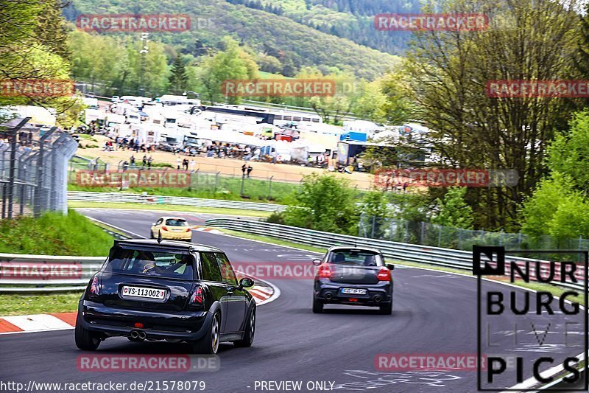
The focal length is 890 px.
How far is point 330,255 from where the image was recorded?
61.4 ft

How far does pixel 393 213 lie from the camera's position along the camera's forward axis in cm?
4594

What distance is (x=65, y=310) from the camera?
1511cm

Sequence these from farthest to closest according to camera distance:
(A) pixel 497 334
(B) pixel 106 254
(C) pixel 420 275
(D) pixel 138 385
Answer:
(C) pixel 420 275
(B) pixel 106 254
(A) pixel 497 334
(D) pixel 138 385

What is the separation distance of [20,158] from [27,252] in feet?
6.76

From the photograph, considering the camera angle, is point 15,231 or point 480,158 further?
point 480,158

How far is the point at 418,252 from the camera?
39469 mm

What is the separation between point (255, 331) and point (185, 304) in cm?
440

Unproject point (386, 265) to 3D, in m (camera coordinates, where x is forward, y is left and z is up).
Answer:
(18.95, -1.98, -1.46)

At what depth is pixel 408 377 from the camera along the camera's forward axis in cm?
966

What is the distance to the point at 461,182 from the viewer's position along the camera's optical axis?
1908 inches

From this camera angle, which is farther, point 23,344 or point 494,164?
point 494,164

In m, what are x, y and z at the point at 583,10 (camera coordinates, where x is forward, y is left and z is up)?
(47.88, -15.61, 10.02)

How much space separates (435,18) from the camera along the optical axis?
4747 centimetres

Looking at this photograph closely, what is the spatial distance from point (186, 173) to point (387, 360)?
6696cm

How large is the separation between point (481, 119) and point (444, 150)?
104 inches

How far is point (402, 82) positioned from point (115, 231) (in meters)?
19.0

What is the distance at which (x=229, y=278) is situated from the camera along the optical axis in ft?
38.0

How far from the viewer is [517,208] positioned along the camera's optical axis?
4859 cm

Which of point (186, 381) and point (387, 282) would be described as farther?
point (387, 282)

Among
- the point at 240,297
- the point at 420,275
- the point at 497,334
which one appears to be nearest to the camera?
the point at 240,297

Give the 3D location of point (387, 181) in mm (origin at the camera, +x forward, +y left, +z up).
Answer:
(47562, -4998, 830)

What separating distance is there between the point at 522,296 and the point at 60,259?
13978 mm
